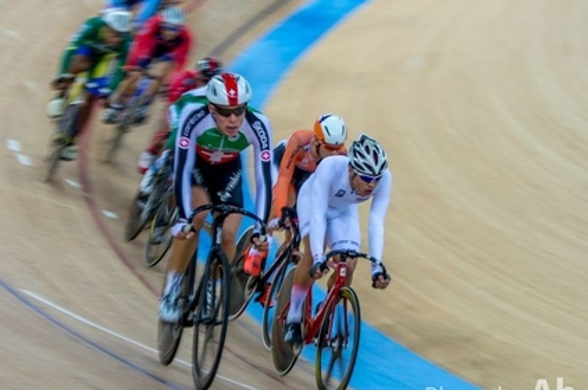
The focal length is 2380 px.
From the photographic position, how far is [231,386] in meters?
12.4

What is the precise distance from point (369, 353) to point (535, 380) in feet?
3.75

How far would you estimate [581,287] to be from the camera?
1542 cm

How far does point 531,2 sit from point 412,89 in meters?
3.60

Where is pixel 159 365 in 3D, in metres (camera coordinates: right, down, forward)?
(-0.72, 0.92, 12.74)

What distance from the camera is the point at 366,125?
19.8 m

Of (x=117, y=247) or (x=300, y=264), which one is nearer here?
(x=300, y=264)

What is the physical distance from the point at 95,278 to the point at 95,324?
1303 millimetres

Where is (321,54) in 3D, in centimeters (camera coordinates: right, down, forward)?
(27, -135, 2277)

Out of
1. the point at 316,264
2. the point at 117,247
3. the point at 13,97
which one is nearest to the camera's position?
the point at 316,264

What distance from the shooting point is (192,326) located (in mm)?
12695

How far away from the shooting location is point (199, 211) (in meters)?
11.9

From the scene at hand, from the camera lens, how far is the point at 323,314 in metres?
12.2

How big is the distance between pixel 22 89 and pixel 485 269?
18.9 ft

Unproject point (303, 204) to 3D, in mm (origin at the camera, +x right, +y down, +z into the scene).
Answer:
(52, 52, 12665)

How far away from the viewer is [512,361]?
1392cm

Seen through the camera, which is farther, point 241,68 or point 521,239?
point 241,68

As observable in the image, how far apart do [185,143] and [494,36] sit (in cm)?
1089

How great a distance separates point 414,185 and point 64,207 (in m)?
2.88

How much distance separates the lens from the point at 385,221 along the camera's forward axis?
55.9 feet

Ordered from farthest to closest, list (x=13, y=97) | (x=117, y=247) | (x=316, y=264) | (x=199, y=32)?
(x=199, y=32)
(x=13, y=97)
(x=117, y=247)
(x=316, y=264)

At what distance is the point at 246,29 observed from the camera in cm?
2371

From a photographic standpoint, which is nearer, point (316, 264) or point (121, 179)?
point (316, 264)
